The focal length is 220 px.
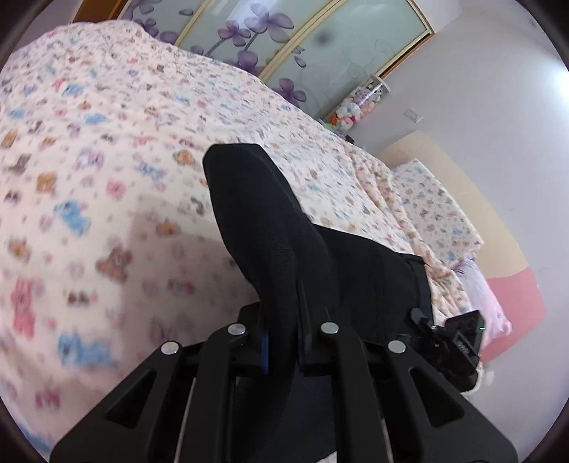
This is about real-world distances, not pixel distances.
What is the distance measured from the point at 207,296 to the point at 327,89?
7.239 feet

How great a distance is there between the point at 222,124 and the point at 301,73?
1696 millimetres

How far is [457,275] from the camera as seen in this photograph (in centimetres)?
73.4

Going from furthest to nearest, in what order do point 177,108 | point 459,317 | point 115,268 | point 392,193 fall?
point 392,193 > point 177,108 > point 459,317 > point 115,268

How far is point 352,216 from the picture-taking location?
1.988 ft

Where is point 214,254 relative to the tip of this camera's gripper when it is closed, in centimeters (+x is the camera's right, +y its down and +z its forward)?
(-8.0, -1.0, 11.5)

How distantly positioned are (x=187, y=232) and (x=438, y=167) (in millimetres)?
1404

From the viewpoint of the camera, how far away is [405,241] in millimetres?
815

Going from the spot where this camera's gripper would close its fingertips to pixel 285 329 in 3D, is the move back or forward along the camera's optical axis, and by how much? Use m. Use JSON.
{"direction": "back", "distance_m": 0.042}

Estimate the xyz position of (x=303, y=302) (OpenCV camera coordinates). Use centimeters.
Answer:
(0.9, 3.1, 9.4)

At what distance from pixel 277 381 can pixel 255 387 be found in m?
0.01

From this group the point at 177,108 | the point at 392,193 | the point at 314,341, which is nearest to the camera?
the point at 314,341

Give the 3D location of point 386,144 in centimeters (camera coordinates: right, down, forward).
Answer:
(83.3, -72.2, 153.5)

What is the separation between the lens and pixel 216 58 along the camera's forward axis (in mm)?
1357

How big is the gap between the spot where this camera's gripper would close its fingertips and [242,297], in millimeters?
121

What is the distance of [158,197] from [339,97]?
2.22 metres

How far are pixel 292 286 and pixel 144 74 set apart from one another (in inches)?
24.65

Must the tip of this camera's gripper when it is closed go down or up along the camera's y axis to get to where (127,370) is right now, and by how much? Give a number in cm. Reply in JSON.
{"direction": "down", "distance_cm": 7.3}

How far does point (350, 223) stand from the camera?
532 millimetres

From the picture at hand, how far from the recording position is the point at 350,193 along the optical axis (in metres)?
0.75

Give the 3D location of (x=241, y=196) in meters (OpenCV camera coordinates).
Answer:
(-0.023, -0.020, 0.117)

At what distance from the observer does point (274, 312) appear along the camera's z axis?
91 mm

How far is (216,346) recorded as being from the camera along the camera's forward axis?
2.62 inches

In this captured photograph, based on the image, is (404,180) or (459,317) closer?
(459,317)

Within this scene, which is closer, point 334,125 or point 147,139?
point 147,139

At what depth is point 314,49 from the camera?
1425mm

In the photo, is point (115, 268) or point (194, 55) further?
point (194, 55)
